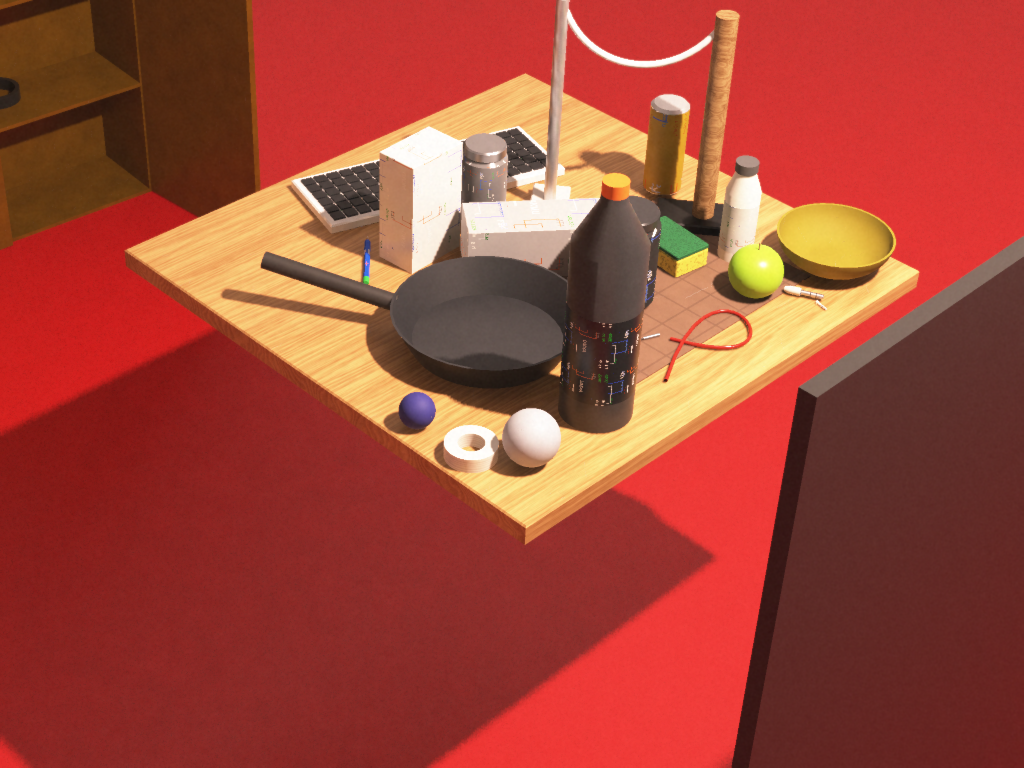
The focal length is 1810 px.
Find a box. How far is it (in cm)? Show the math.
Location: (420, 199)
Endpoints: (421, 131), (421, 268)
Span in the image = 268 - 131 = 137 px
Physical span ~ 17.5 cm
Depth = focal length * physical span / span in the image = 1810 * 17.5 / 137 = 231.2 cm
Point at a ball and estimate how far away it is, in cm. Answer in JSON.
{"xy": [417, 410], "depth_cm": 205.2}
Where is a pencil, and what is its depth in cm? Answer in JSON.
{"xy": [366, 261], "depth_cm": 233.7}
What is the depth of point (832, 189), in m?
4.068
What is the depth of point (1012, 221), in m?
3.993
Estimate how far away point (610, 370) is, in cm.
203.3
